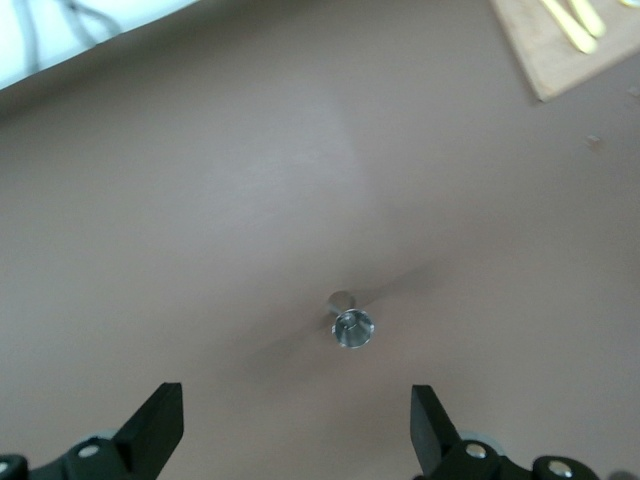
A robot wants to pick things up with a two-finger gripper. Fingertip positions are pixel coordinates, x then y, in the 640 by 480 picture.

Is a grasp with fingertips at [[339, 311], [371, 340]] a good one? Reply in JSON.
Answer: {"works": true}

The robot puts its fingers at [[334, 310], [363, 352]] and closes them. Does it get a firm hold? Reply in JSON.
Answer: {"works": true}

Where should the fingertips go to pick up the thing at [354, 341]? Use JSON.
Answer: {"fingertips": [[335, 306], [373, 347]]}

